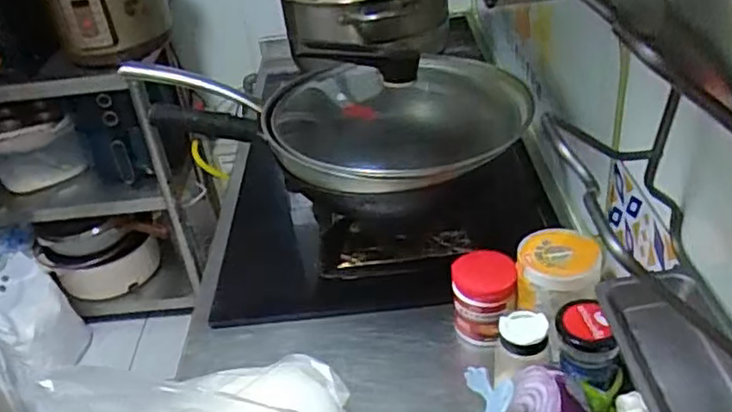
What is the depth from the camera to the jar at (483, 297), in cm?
75.7
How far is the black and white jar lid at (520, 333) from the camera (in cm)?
65.0
